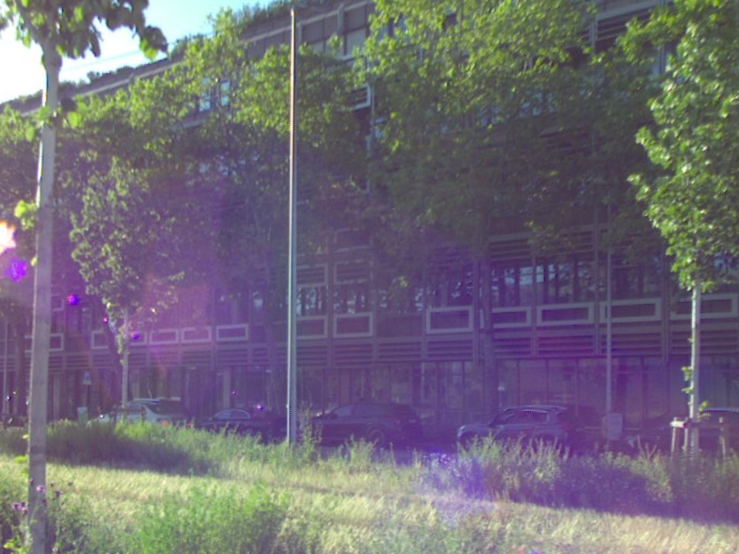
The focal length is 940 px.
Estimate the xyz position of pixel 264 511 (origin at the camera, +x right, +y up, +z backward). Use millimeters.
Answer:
(-1131, -2466, -10000)

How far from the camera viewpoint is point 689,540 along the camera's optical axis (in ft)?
27.2

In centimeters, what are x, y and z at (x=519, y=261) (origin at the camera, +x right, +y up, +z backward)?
(595, 57, -4079)

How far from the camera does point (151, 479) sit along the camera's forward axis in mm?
13784

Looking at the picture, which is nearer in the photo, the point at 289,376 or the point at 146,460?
the point at 146,460

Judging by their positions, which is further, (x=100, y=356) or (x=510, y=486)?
(x=100, y=356)

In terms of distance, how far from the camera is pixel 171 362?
167ft

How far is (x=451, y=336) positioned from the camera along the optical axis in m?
42.0

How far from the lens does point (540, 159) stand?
32.6 meters

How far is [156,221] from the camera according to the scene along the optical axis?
1972 centimetres

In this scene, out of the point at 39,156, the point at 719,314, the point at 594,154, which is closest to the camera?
the point at 39,156

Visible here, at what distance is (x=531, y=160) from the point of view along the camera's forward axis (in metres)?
35.3

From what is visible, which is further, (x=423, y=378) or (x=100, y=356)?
(x=100, y=356)

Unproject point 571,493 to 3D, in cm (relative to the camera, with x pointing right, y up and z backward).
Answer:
(246, -262, -1213)

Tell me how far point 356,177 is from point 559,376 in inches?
682

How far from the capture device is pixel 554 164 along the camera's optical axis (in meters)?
32.7

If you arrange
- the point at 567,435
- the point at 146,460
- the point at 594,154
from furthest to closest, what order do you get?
the point at 594,154 → the point at 567,435 → the point at 146,460

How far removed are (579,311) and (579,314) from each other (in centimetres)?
21

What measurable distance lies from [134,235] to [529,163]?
17404 mm

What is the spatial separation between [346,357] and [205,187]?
1247 centimetres

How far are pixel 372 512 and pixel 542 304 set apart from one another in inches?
1384

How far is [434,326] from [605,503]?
1254 inches

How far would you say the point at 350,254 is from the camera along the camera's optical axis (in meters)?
45.2
